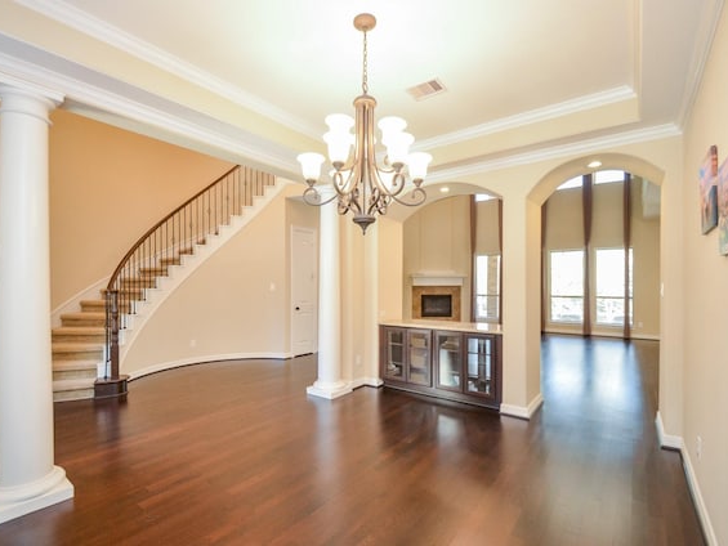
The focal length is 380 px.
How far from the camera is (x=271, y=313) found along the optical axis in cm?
704

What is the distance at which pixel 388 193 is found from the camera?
2.59m

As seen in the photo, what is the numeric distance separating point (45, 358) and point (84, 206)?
4538 mm

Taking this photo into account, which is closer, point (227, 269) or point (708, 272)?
point (708, 272)

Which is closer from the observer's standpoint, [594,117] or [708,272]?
[708,272]

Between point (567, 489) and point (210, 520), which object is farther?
point (567, 489)

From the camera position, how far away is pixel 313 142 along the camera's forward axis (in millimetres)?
4139

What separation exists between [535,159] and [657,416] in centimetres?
281

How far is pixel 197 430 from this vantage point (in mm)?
3596

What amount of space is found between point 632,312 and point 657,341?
0.85 metres

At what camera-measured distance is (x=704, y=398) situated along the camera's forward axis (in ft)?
7.78

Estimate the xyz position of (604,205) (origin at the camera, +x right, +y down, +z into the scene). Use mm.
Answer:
(6096, -1716, 9891)

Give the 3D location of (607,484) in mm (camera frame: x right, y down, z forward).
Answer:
(1710, 1491, 2745)

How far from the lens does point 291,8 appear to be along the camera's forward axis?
2300 mm

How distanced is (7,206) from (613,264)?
11.3 meters

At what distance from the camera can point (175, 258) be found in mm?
6997

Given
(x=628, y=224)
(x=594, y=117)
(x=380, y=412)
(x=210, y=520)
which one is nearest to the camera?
(x=210, y=520)

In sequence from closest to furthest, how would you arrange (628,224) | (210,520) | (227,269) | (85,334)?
(210,520)
(85,334)
(227,269)
(628,224)

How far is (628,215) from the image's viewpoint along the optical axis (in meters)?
9.52

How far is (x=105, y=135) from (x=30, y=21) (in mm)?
4714

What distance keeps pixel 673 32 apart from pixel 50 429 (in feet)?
14.5

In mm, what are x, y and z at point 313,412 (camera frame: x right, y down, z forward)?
(-548, 1510, 4132)

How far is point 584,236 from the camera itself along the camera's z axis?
1006 centimetres
